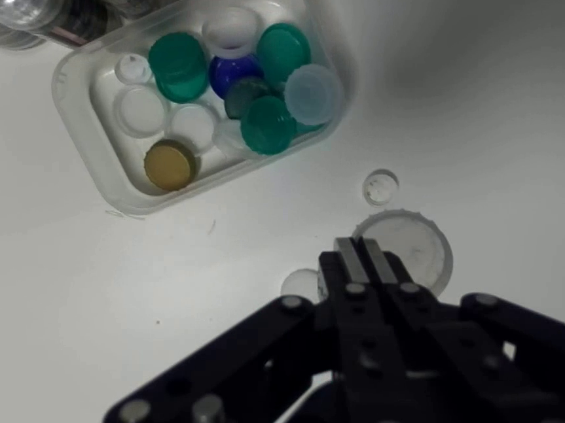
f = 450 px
Question: How far does the camera sit from the surface at (x=310, y=47)?
Options: 60.6 centimetres | 34.3 centimetres
Answer: 34.3 centimetres

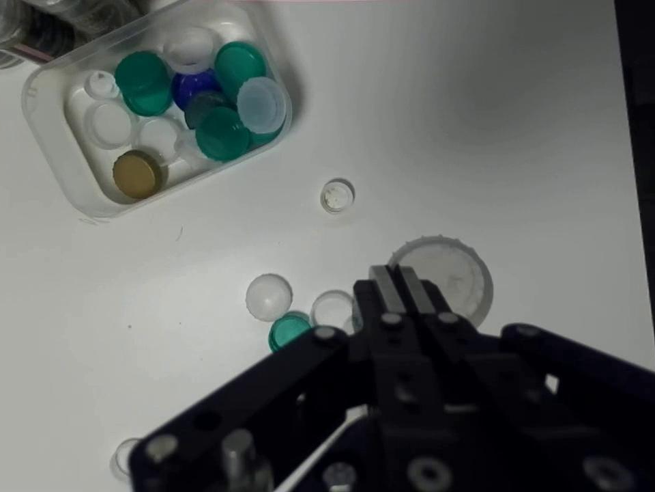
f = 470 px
Question: How far does the camera sit from the surface at (x=37, y=268)?
Options: 63.5 centimetres | 101.7 centimetres | 24.8 centimetres | 39.7 centimetres
Answer: 39.7 centimetres

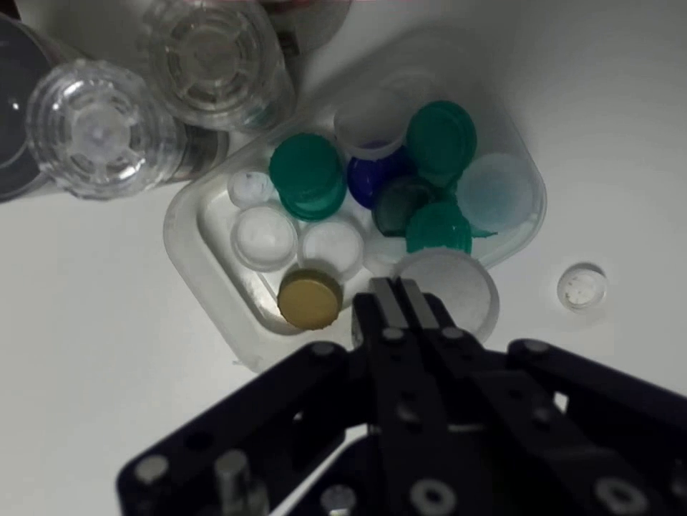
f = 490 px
Question: How far does the camera sit from the surface at (x=458, y=82)?
Options: 5.4 centimetres | 16.5 centimetres | 9.4 centimetres | 28.7 centimetres
Answer: 28.7 centimetres

